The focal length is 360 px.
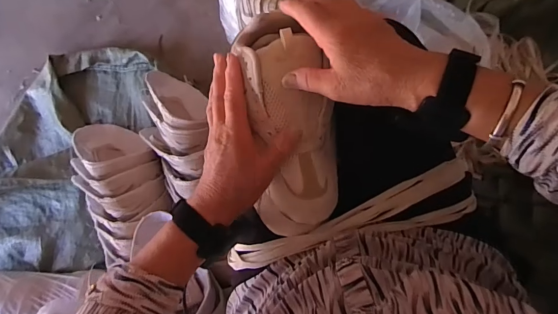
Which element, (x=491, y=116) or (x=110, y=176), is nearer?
(x=491, y=116)

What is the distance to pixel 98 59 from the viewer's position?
891mm

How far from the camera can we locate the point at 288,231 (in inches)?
16.33

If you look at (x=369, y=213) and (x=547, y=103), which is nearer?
(x=547, y=103)

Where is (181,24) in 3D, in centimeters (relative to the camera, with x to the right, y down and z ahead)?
(-24.3, -33.0, 89.2)

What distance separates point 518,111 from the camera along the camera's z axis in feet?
0.848

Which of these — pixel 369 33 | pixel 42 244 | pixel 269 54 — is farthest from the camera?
pixel 42 244

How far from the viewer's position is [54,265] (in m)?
0.882

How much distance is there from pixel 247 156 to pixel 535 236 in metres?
0.657

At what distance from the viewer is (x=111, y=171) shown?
2.450 feet

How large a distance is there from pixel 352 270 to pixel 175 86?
25.62 inches

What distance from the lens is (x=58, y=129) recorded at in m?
0.909

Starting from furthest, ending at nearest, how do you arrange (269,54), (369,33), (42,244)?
(42,244) > (269,54) > (369,33)

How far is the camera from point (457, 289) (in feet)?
0.977

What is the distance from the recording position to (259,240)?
425mm

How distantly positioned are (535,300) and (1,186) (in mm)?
1159

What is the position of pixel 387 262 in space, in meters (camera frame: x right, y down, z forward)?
(0.108, 0.104, 0.355)

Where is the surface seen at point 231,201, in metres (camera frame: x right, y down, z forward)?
(-0.046, 0.043, 0.346)

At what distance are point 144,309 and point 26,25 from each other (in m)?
1.003

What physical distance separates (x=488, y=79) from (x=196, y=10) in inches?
31.12

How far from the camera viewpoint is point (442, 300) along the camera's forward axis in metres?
0.295

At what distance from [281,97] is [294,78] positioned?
0.026 m

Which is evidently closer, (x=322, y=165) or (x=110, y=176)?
(x=322, y=165)
